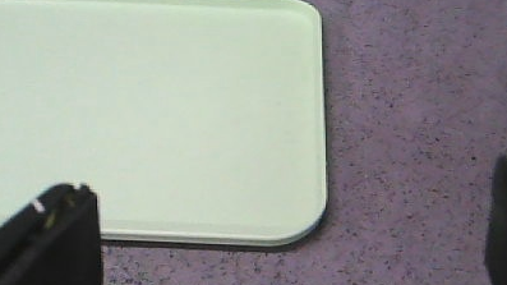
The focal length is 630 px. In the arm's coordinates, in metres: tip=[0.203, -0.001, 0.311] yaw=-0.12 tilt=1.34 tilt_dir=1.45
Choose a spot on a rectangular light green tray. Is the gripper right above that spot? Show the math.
Rectangular light green tray: at (176, 104)
Going straight down, the gripper lands: below the picture
Offset right in the picture ≈ -0.079 m
Offset up in the picture ≈ 0.277 m
Picture right, in the arm's axes = (cos(yaw), sin(yaw)) = (cos(-0.12), sin(-0.12)) = (0.993, -0.120)
Picture up, in the arm's axes = (-sin(yaw), cos(yaw)) = (0.120, 0.993)
Move = offset right · picture right + offset up · picture up = -0.079 · (0.993, -0.120) + 0.277 · (0.120, 0.993) = (-0.045, 0.285) m
Goal = tip + move = (0.203, -0.001) + (-0.045, 0.285) = (0.158, 0.284) m
Distance to move = √((-0.045)² + 0.285²) = 0.289 m
Lined up (within 0.02 m)? 0.289 ≥ 0.02, so no
